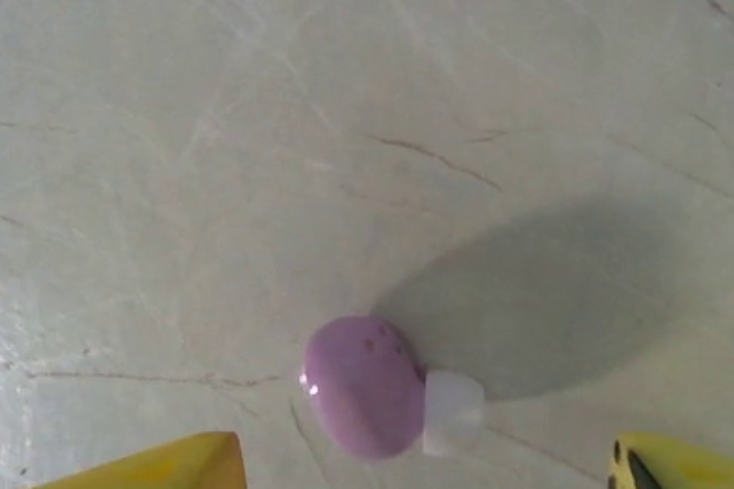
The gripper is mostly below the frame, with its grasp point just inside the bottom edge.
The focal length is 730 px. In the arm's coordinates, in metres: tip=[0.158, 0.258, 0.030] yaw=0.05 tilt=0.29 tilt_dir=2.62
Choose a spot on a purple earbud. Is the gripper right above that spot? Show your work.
Purple earbud: at (367, 389)
Going straight down, the gripper lands at: (456, 391)
Offset right in the image ≈ -0.011 m
Offset up in the image ≈ 0.005 m
Image right, in the arm's axes = (cos(yaw), sin(yaw)) = (cos(0.05), sin(0.05)) = (0.999, 0.050)
Image up, in the arm's axes = (-sin(yaw), cos(yaw)) = (-0.050, 0.999)
Move = offset right × image right + offset up × image up = -0.011 × (0.999, 0.050) + 0.005 × (-0.050, 0.999) = (-0.011, 0.004) m
Target = tip + move = (0.158, 0.258) + (-0.011, 0.004) = (0.147, 0.262) m
Length of the move = √((-0.011)² + 0.004²) = 0.012 m
Lined up (within 0.02 m)? 0.012 < 0.02, so yes
